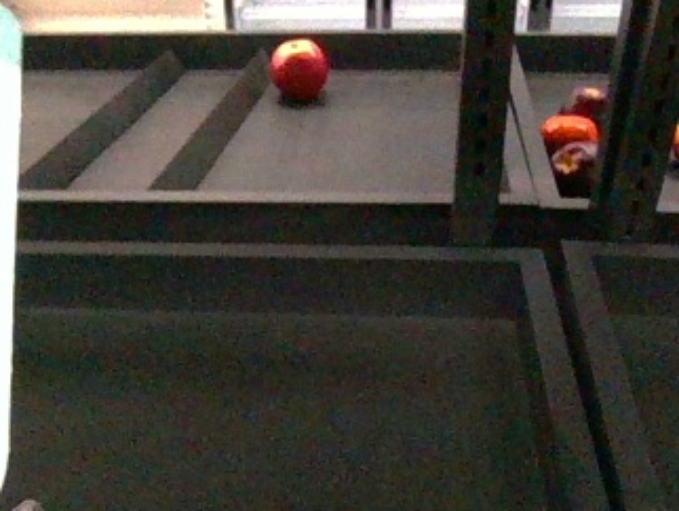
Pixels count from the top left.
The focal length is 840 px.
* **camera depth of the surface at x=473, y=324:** 84 cm
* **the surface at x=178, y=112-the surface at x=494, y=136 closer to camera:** The surface at x=494, y=136
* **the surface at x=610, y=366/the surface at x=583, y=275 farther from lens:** The surface at x=583, y=275
